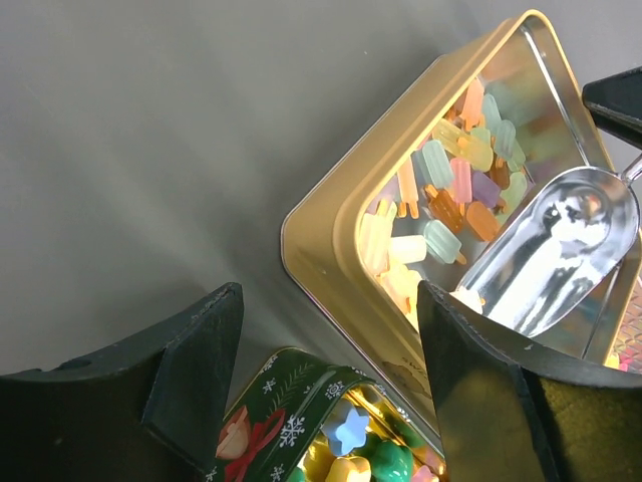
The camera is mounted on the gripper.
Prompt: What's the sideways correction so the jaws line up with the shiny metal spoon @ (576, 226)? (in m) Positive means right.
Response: 0.128

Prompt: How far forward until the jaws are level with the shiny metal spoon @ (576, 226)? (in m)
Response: 0.055

